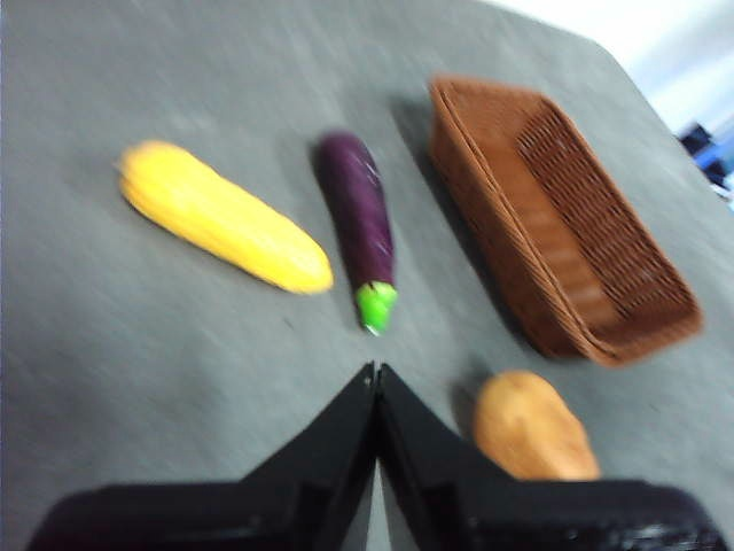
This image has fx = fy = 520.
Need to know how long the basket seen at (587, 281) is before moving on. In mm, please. Roughly 278 mm
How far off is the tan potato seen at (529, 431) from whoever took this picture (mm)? Roughly 301 mm
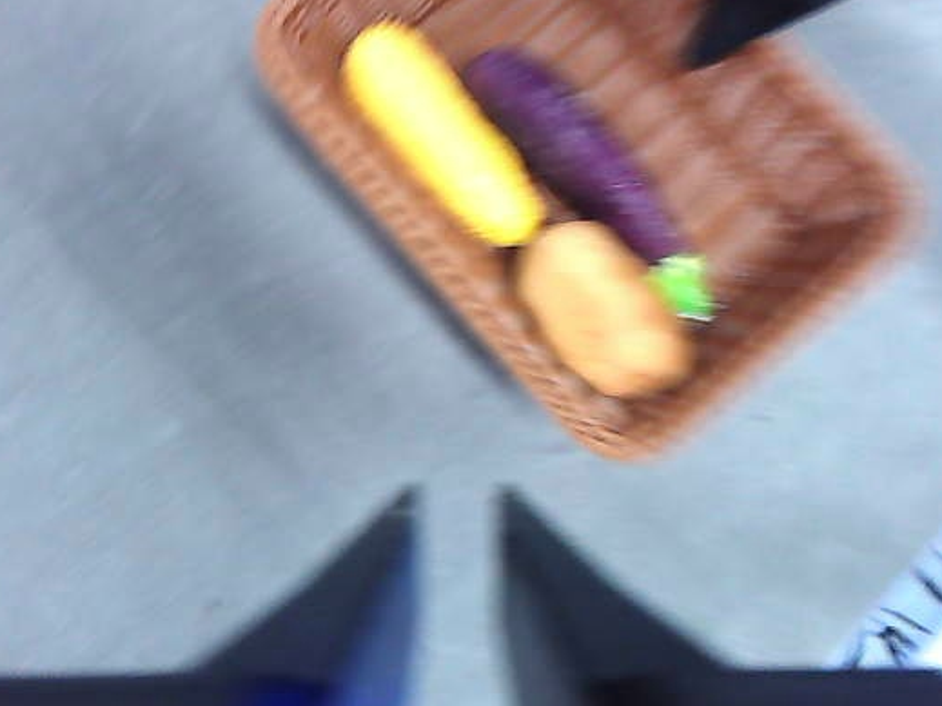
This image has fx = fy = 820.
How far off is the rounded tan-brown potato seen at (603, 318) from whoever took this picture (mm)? Roughly 458 mm
